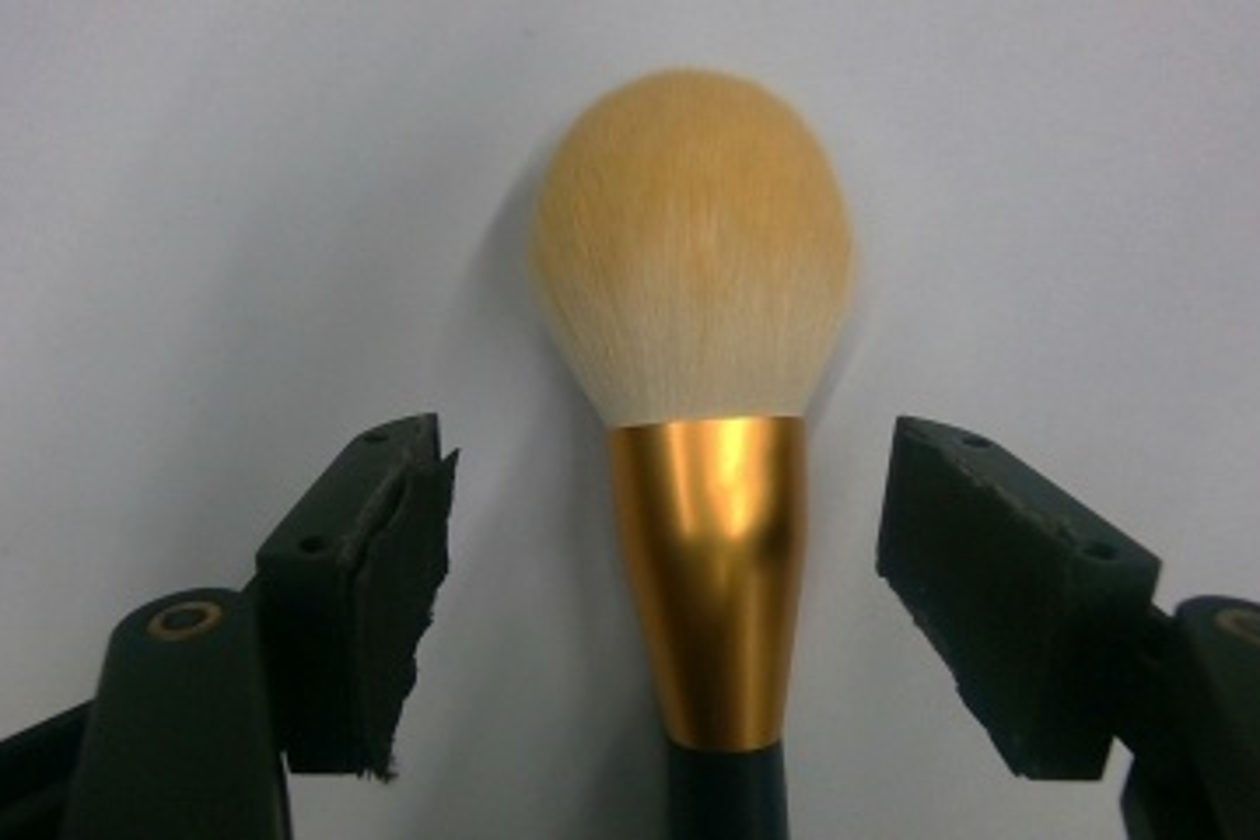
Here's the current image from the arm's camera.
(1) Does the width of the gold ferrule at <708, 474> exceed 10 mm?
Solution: Yep.
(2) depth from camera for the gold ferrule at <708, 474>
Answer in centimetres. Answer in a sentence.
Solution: In this image, the depth of the gold ferrule at <708, 474> is roughly 10.5 cm.
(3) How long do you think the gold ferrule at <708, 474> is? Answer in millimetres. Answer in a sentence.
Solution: The maximum extent of the gold ferrule at <708, 474> is roughly 46 mm.
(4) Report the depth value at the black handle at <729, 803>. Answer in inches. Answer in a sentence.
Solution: From the lens, the black handle at <729, 803> is about 4.2 in away.
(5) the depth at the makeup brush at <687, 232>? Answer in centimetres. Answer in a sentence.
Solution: The camera is separated from the makeup brush at <687, 232> by 9.8 cm.
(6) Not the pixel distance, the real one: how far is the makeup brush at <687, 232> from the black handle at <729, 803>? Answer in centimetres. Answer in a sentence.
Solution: distance from the makeup brush at <687, 232> to the black handle at <729, 803> is roughly 7.9 cm
